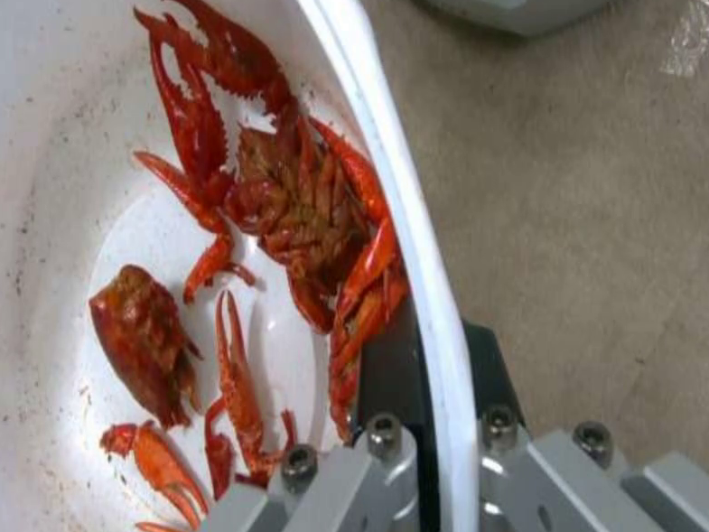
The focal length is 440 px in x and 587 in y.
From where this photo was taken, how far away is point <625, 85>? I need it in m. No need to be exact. 0.64 m
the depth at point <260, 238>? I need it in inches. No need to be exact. 7 in
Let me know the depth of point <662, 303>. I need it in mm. 622 mm
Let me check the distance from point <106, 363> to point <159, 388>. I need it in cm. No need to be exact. 4 cm
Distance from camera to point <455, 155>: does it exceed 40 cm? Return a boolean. True
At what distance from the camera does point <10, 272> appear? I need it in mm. 204 mm
